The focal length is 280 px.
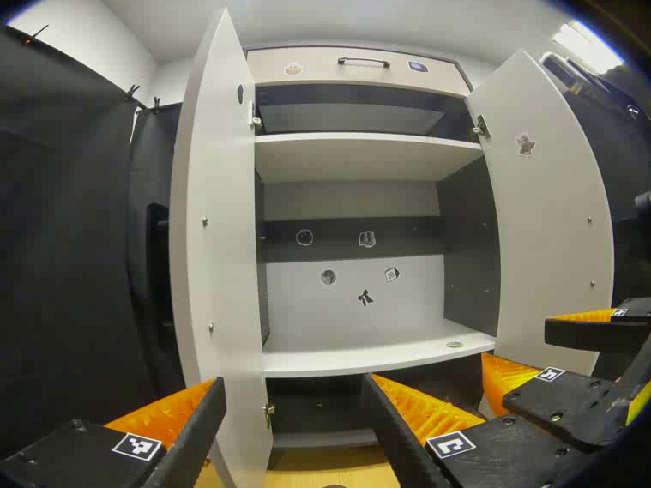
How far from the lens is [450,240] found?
67.1 centimetres

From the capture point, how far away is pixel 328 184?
0.710 meters

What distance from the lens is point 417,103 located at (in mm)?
544

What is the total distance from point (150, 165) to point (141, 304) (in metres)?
0.548

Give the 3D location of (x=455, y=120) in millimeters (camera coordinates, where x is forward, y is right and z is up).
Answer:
(554, 321, 345)

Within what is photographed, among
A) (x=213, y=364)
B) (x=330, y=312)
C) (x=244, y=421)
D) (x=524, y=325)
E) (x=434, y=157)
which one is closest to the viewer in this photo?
(x=213, y=364)

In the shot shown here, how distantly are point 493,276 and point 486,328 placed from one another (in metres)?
0.127

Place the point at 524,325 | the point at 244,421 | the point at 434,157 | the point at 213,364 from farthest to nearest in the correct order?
the point at 434,157 → the point at 524,325 → the point at 244,421 → the point at 213,364

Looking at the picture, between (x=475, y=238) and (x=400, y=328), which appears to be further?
(x=400, y=328)

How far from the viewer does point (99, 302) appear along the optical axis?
1.855ft

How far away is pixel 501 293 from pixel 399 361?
250mm

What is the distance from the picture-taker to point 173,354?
2.426 feet

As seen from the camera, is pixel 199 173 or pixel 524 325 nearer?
pixel 199 173

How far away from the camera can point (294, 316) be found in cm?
65.8

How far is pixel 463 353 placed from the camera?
41.3cm

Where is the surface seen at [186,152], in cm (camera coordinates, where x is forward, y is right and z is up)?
(16.8, -9.7, 7.6)

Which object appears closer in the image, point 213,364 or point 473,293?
point 213,364

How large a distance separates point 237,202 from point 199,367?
219mm

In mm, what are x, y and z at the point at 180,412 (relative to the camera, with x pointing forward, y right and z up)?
(89, -64, -87)

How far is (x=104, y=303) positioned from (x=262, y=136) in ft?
2.216

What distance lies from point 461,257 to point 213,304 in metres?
0.591

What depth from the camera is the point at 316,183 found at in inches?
27.81

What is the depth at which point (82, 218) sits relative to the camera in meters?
0.537
